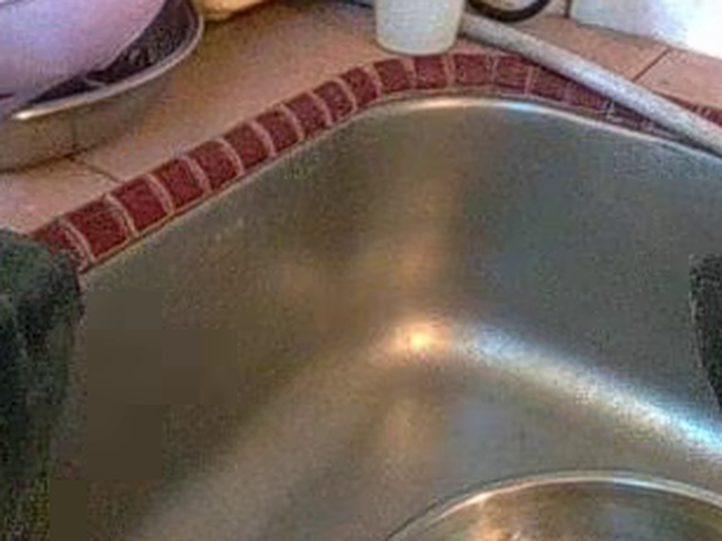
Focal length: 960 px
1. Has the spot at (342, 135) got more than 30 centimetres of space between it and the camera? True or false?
true
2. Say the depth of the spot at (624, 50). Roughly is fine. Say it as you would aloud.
forty-six centimetres
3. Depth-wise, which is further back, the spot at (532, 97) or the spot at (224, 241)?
the spot at (532, 97)
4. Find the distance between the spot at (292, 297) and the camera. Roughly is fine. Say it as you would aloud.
forty-two centimetres
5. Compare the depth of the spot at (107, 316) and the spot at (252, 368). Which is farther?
the spot at (252, 368)
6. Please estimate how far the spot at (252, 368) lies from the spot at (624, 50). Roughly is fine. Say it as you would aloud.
twenty-four centimetres
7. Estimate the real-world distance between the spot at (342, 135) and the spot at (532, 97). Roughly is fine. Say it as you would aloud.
nine centimetres
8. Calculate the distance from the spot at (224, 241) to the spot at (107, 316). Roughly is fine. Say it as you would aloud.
six centimetres
